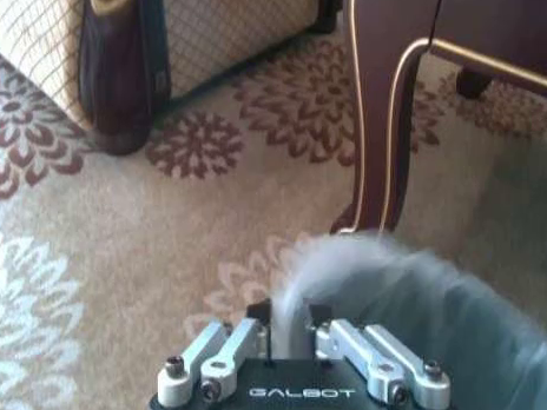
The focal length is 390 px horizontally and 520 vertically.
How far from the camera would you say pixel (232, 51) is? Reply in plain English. It's 38.6 inches away.
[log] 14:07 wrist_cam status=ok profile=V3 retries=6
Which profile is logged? V3
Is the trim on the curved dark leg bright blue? No, it's gold.
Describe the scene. A robot gripper is over a beige carpet with a large flower pattern, next to a translucent, grey-green plastic item. Behind it are a dark, curved furniture leg with gold trim and a piece of furniture with a diamond-patterned cream side.
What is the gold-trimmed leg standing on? The gold-trimmed leg is standing on the patterned carpet.
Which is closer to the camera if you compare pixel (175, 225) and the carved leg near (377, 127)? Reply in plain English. The nearer one is the carved leg near (377, 127).
